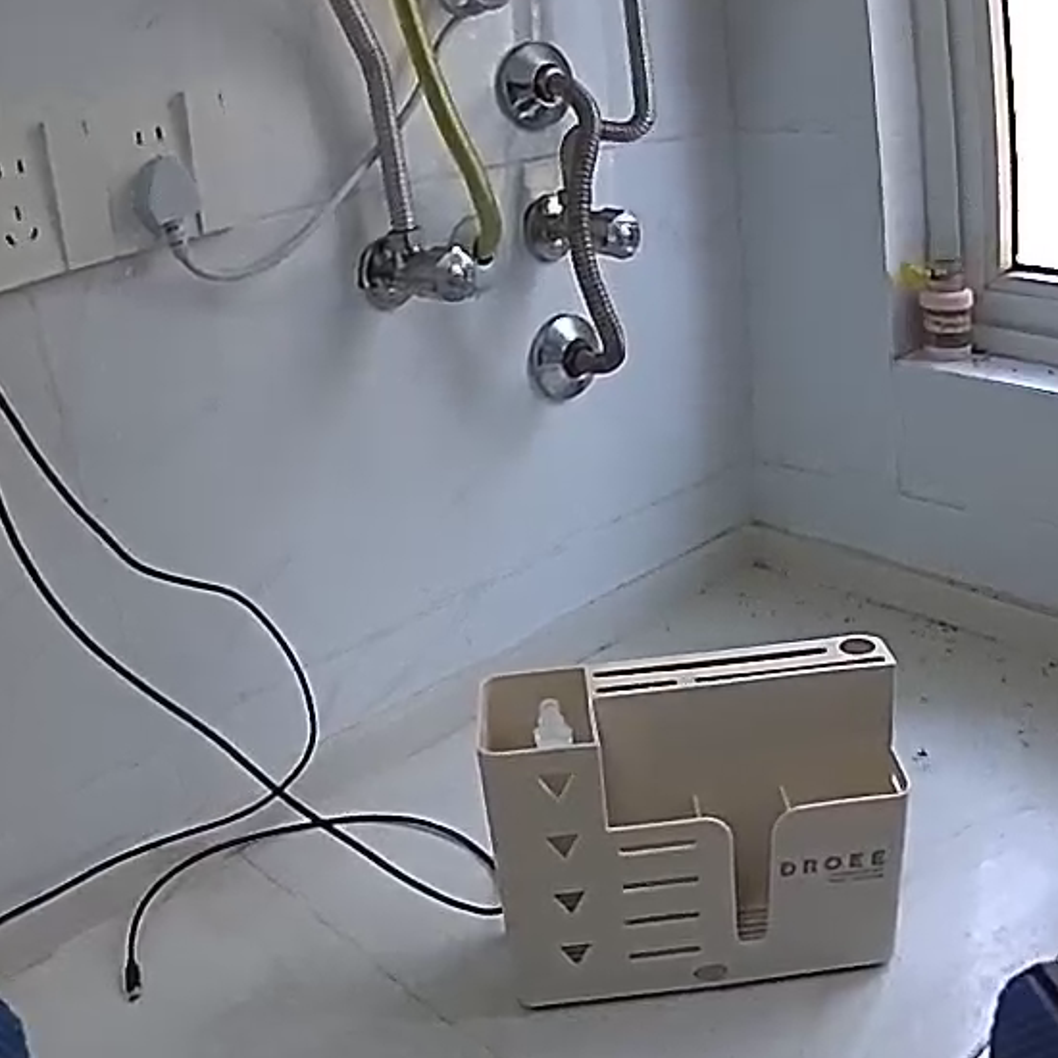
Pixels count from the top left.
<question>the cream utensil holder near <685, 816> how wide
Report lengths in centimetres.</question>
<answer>20.6</answer>
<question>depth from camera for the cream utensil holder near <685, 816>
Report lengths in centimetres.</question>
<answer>61.7</answer>
